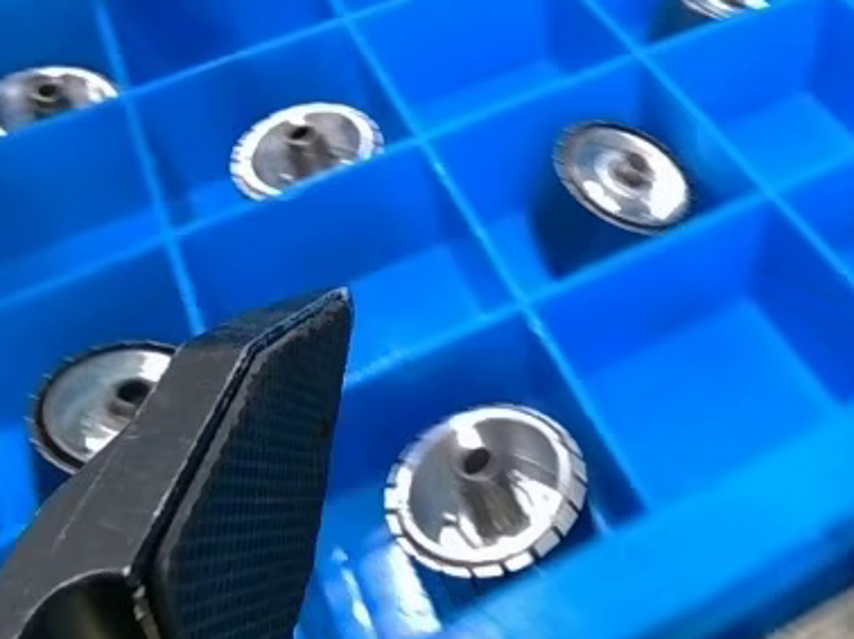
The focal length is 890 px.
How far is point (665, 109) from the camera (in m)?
0.202
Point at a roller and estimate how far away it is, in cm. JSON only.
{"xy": [486, 484], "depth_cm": 15.4}
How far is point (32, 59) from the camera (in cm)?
22.4
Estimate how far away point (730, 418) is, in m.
0.180
